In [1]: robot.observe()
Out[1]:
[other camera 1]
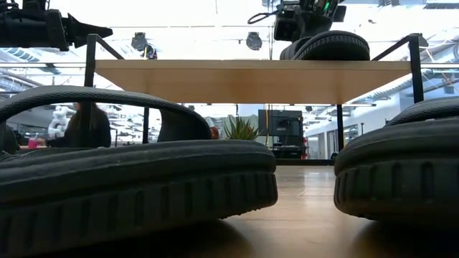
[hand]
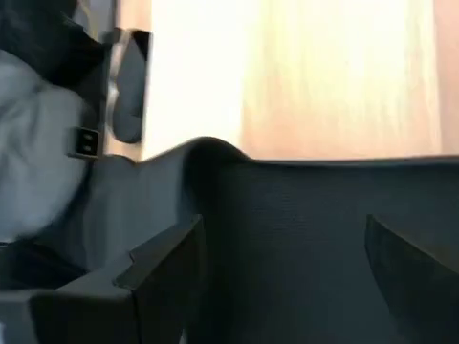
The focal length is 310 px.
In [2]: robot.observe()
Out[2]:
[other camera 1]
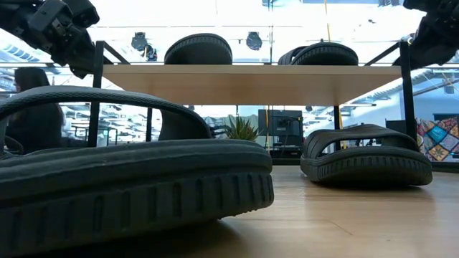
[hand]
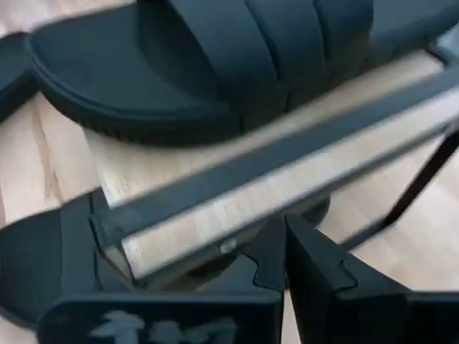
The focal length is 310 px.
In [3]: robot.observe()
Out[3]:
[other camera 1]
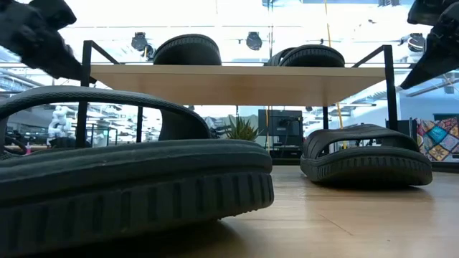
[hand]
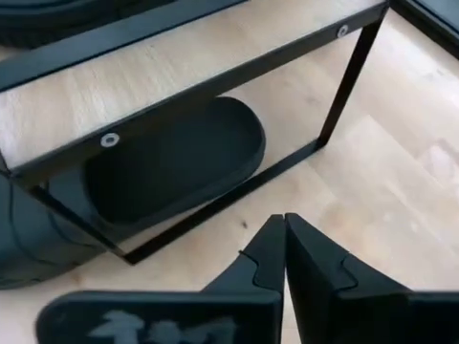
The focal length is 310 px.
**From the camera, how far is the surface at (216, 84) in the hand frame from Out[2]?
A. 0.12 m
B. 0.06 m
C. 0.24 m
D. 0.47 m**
A

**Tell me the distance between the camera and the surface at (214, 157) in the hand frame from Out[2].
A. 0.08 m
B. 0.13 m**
B

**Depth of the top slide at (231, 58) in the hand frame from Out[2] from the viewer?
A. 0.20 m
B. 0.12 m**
B

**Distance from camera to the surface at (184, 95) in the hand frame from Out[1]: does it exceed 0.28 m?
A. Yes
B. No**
B

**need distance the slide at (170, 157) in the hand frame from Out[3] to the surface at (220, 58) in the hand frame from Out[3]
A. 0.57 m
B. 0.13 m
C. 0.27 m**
B

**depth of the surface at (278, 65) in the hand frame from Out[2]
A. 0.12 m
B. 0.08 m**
A

